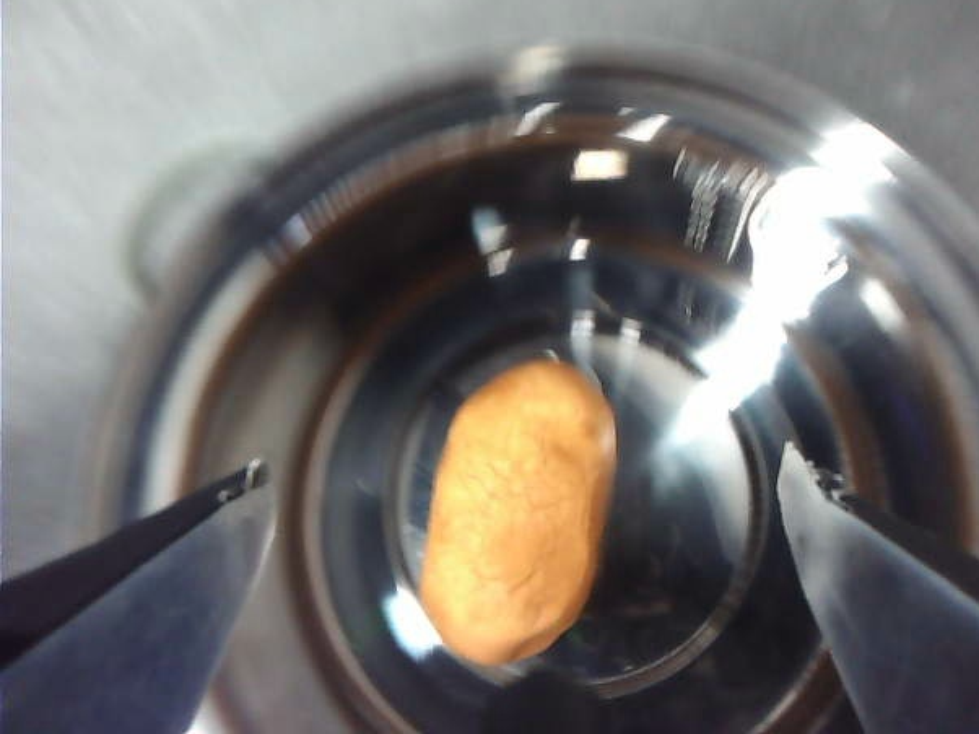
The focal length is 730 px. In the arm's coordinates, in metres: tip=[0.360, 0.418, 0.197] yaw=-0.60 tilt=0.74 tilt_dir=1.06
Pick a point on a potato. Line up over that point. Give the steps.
Potato: pixel (521, 511)
Going straight down, the gripper lands at: (551, 528)
Error right in the picture ≈ -0.009 m
Error up in the picture ≈ 0.004 m
Picture right, in the arm's axes = (cos(yaw), sin(yaw)) = (cos(-0.60), sin(-0.60)) = (0.825, -0.565)
Picture up, in the arm's axes = (-sin(yaw), cos(yaw)) = (0.565, 0.825)
Move = error right * picture right + error up * picture up = -0.009 * (0.825, -0.565) + 0.004 * (0.565, 0.825) = (-0.005, 0.008) m
New position = tip + move = (0.360, 0.418) + (-0.005, 0.008) = (0.355, 0.426) m
Distance to move = sqrt((-0.005)^2 + 0.008^2) = 0.009 m
Already lined up (within 0.02 m)? 0.009 < 0.02, so yes
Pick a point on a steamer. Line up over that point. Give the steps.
Steamer: pixel (683, 523)
Going straight down, the gripper lands at: (551, 528)
Error right in the picture ≈ 0.044 m
Error up in the picture ≈ 0.011 m
Picture right, in the arm's axes = (cos(yaw), sin(yaw)) = (cos(-0.60), sin(-0.60)) = (0.825, -0.565)
Picture up, in the arm's axes = (-sin(yaw), cos(yaw)) = (0.565, 0.825)
Move = error right * picture right + error up * picture up = 0.044 * (0.825, -0.565) + 0.011 * (0.565, 0.825) = (0.043, -0.016) m
New position = tip + move = (0.360, 0.418) + (0.043, -0.016) = (0.403, 0.402) m
Distance to move = sqrt(0.043^2 + (-0.016)^2) = 0.046 m
Already lined up (within 0.02 m)? 0.046 >= 0.02, so no
